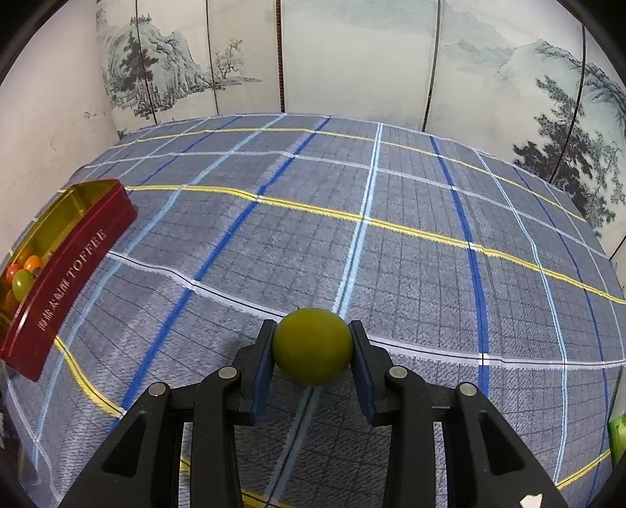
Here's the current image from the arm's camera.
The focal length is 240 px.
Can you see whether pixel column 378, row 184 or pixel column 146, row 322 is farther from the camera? pixel column 378, row 184
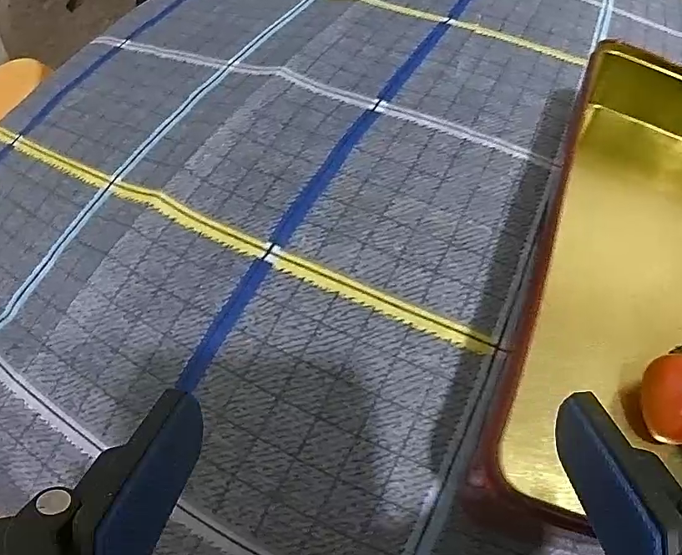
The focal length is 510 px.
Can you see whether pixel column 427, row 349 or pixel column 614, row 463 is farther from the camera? pixel column 427, row 349
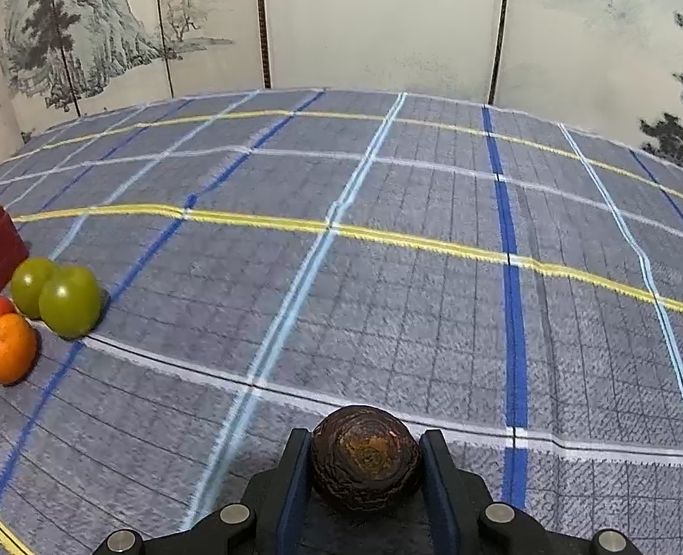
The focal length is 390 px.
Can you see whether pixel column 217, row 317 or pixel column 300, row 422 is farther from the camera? pixel column 217, row 317
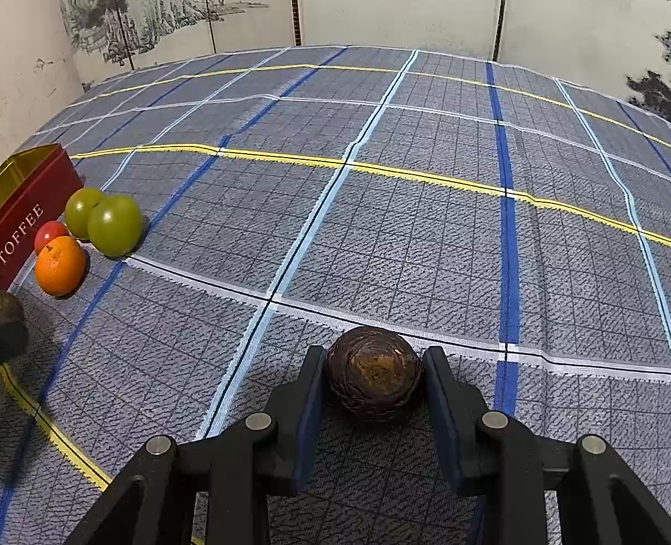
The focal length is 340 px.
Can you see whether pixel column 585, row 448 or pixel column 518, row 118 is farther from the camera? pixel column 518, row 118
